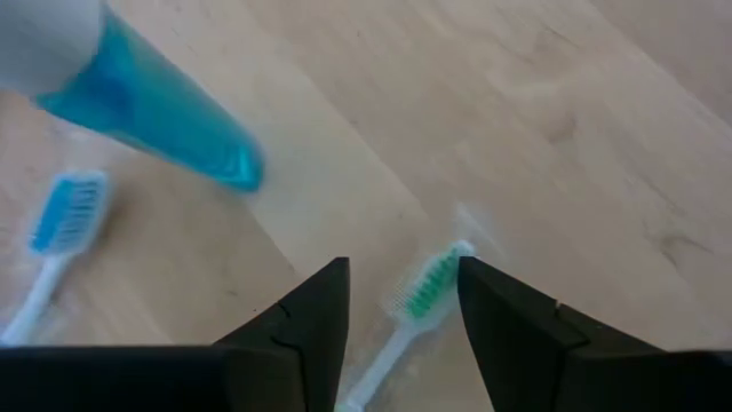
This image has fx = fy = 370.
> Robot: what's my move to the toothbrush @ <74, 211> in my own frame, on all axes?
10.7cm left, then 1.2cm up, then 1.7cm forward
